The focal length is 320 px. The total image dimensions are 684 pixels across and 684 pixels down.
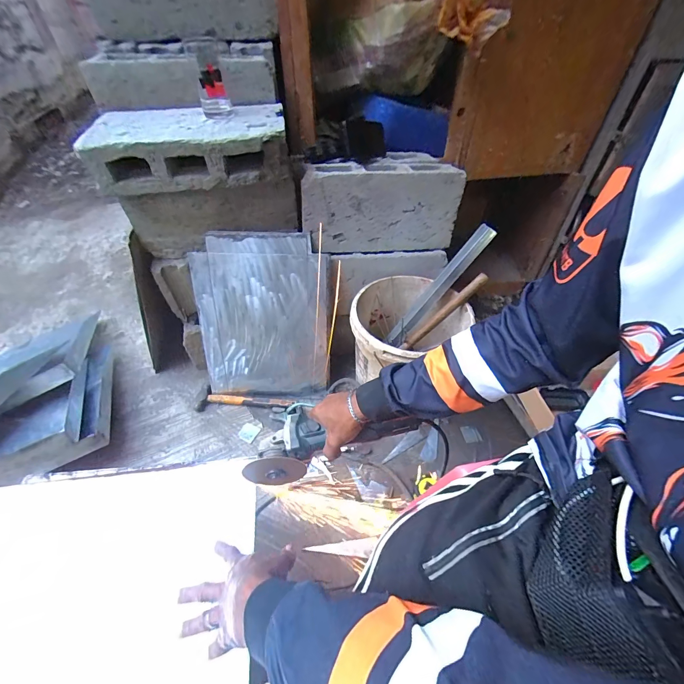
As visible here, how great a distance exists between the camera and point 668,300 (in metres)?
0.201

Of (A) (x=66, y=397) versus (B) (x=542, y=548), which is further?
(A) (x=66, y=397)

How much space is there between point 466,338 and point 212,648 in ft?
1.635

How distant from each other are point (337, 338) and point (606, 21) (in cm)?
109.1

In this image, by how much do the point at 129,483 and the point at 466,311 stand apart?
77.3 centimetres

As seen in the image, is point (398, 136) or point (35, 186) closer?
point (398, 136)

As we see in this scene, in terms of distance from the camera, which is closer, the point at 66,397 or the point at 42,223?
the point at 66,397

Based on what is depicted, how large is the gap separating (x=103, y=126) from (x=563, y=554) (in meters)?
0.959

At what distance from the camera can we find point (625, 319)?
236 millimetres

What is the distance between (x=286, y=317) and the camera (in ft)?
2.921

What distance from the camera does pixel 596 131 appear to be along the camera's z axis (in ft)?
3.256

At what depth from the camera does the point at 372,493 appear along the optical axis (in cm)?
80.7

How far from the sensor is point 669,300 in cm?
20.0

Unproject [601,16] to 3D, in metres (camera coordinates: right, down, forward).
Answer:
(0.665, -0.833, 0.828)

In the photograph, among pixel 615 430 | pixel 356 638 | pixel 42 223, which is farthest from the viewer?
pixel 42 223

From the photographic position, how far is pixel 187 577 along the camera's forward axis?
0.465 metres

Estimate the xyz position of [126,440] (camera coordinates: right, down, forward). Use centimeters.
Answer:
(-59.1, 27.0, 88.8)

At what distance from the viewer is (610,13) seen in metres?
0.826

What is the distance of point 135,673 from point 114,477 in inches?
10.29

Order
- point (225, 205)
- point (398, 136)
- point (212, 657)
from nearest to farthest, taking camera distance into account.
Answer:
point (212, 657) < point (225, 205) < point (398, 136)

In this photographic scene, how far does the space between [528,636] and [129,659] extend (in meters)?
0.470

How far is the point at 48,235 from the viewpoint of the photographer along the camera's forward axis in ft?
5.167

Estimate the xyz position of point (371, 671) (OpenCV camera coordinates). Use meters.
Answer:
(0.016, 0.182, 0.179)
